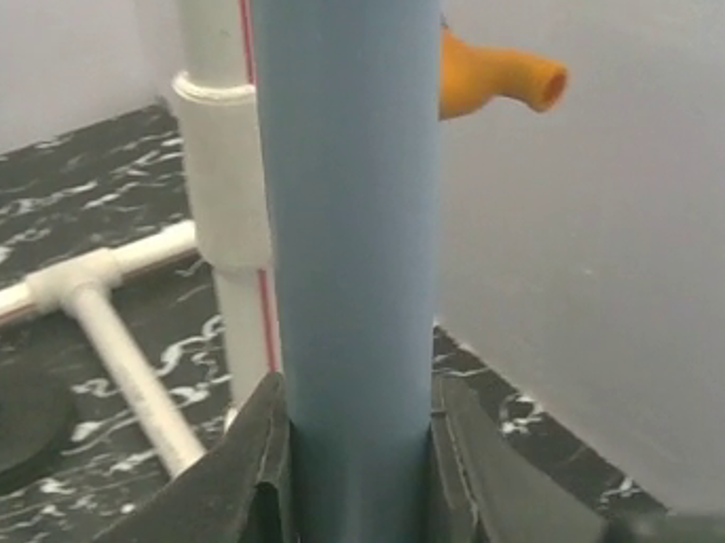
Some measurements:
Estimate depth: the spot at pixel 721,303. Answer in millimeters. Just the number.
459
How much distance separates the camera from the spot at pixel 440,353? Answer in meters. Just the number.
0.66
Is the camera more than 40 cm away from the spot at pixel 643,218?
Yes
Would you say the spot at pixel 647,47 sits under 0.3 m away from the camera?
No
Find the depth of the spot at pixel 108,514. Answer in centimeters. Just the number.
9
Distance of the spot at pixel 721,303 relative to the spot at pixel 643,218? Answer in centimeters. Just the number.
6
